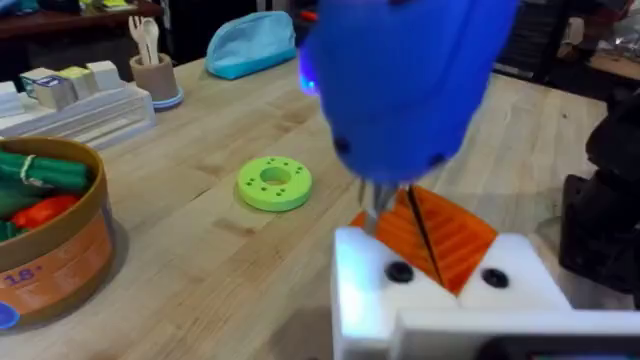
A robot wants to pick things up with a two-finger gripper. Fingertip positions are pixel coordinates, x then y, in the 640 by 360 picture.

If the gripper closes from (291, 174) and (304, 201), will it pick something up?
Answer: No

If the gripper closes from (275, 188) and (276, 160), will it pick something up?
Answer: Yes

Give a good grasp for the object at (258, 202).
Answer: [[232, 184], [295, 213]]

